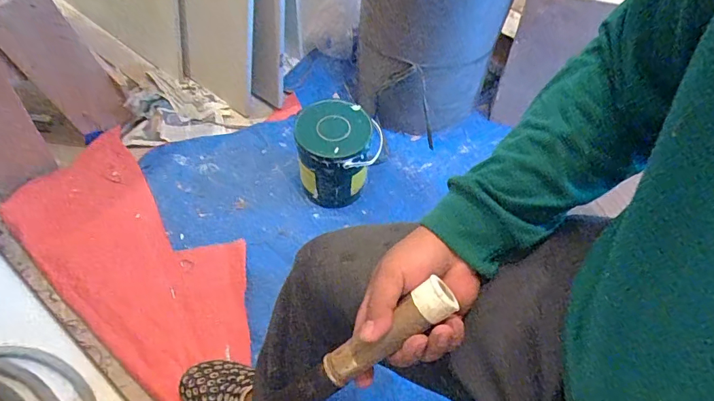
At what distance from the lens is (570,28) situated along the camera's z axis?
1035 millimetres

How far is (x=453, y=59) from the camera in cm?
103.5

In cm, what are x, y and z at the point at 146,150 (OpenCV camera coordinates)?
(-56.9, -13.5, 118.2)

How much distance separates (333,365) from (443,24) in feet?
2.570

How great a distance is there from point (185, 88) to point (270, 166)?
0.400 metres

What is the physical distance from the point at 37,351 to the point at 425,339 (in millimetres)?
757

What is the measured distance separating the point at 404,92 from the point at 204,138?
56.8cm

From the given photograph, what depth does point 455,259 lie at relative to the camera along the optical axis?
1.263 ft

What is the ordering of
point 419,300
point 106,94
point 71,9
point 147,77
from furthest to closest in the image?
point 71,9 → point 147,77 → point 106,94 → point 419,300

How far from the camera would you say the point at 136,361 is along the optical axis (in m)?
0.868

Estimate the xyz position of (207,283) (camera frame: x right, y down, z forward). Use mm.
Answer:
(-335, 186, 982)

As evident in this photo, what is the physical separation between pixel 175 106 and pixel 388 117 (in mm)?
615

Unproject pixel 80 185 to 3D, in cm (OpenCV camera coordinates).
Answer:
(-69.2, -3.8, 109.5)

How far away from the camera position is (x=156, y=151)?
3.895 ft

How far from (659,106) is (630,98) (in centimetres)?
2.2

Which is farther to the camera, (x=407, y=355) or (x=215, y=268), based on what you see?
(x=215, y=268)

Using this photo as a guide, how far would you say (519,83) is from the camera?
1149 mm

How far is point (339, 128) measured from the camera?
95.9 centimetres

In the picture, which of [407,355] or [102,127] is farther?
[102,127]

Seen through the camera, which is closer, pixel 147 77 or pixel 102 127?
pixel 102 127

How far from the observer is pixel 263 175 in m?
1.148

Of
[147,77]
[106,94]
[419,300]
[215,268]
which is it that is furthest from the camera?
[147,77]

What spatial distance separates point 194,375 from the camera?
817mm
